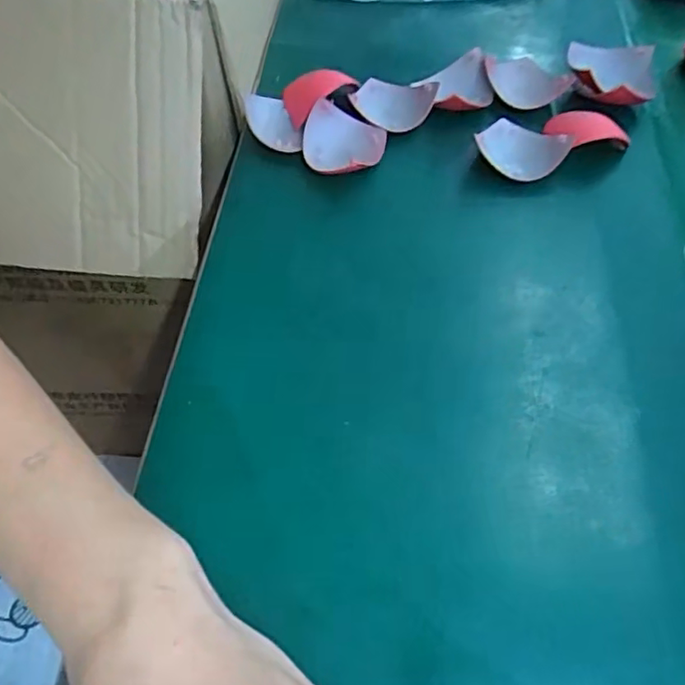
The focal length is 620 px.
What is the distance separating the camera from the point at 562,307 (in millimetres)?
366

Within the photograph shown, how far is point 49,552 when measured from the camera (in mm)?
229

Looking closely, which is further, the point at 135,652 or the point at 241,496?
the point at 241,496

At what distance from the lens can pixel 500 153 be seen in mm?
425

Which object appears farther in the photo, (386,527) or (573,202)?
(573,202)

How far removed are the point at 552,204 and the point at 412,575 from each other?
258 mm

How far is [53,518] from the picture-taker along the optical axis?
237mm

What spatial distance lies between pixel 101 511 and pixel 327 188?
0.252 meters

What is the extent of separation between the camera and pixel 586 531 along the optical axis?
294 mm

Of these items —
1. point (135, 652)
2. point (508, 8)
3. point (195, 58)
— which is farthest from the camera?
point (508, 8)

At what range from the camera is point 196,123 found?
0.409 m

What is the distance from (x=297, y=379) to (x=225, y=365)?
0.134 feet

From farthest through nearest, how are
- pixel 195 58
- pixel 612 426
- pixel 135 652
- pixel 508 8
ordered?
pixel 508 8, pixel 195 58, pixel 612 426, pixel 135 652

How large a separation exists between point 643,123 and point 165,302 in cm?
48.5

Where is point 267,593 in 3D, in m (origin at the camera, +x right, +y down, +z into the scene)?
(-0.032, 0.109, 0.268)

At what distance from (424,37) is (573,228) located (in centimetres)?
28.6

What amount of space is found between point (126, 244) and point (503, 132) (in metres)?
0.277

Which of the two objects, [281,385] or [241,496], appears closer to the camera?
[241,496]

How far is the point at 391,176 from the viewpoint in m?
0.417

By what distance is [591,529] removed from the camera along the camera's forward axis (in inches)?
11.57

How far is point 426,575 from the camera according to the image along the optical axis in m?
0.284

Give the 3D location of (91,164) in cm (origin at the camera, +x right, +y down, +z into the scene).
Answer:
(-16.7, -11.8, 41.0)

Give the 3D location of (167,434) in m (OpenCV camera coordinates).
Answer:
(-0.088, 0.046, 0.310)
